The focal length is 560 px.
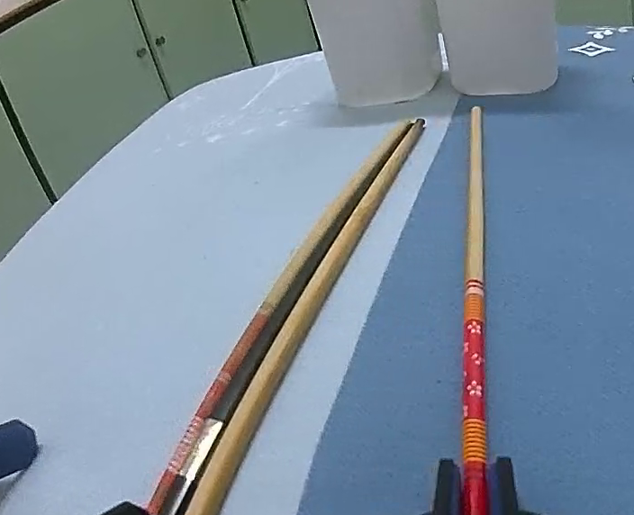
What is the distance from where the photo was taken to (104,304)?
0.253 metres

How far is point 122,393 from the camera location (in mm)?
194

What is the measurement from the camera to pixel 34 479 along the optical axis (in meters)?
0.175

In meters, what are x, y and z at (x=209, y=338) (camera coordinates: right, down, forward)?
(-0.040, 0.028, 0.200)

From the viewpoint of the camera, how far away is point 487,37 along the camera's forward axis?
287 mm

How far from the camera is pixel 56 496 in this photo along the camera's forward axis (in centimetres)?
16.4

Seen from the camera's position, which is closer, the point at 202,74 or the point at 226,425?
the point at 226,425

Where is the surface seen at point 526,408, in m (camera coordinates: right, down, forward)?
(0.053, 0.038, 0.130)

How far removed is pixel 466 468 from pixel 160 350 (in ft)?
0.427

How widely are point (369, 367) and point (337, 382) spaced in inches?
0.42

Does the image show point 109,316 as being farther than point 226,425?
Yes

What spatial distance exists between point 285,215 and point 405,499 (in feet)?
0.521

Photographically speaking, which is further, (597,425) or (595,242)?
(595,242)

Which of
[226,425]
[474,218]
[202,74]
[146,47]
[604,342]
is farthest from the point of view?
[202,74]

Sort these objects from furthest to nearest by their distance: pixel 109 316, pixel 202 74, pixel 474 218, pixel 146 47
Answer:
pixel 202 74 → pixel 146 47 → pixel 109 316 → pixel 474 218

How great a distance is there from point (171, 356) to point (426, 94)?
22.4 cm

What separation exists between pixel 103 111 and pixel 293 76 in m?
1.272

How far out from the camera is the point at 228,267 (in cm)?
23.6

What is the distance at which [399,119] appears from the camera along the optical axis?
0.310 metres

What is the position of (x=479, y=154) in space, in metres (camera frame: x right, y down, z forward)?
(0.071, -0.048, 0.240)

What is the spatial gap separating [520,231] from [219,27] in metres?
1.883

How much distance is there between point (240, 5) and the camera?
6.258ft

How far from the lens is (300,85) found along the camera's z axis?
425mm
